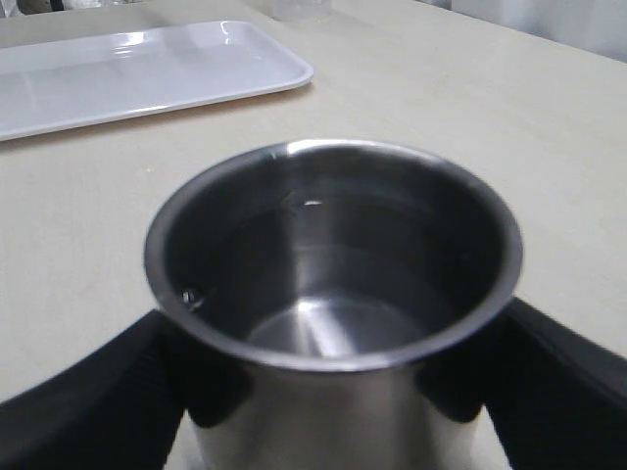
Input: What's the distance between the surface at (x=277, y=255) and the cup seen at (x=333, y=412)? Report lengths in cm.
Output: 6.9cm
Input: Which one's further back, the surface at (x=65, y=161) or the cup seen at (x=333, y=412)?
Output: the surface at (x=65, y=161)
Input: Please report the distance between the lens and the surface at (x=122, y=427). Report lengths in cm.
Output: 8.3cm
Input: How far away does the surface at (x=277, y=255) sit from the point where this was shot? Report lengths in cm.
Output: 14.1cm
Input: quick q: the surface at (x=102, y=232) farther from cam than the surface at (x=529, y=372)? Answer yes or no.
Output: yes
